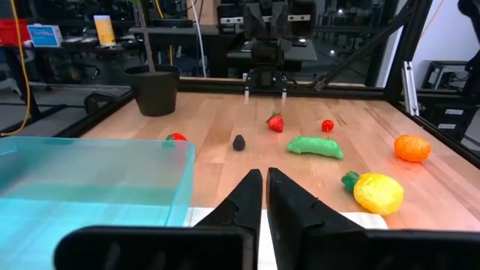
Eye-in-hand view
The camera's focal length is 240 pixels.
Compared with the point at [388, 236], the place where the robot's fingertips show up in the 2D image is higher.
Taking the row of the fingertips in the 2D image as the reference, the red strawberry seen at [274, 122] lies above it.
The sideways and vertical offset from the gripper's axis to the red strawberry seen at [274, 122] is 5.4 cm right and 8.8 cm down.
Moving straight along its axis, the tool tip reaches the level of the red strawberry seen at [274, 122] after 38.9 cm.
